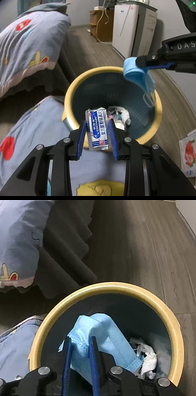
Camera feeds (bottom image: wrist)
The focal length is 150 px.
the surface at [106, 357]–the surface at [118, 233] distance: 82 cm.
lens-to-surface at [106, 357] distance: 9 cm.
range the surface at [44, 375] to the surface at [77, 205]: 67 cm.
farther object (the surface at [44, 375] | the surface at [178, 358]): The surface at [178, 358].
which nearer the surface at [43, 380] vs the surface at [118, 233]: The surface at [43, 380].
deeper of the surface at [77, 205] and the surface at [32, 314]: The surface at [32, 314].
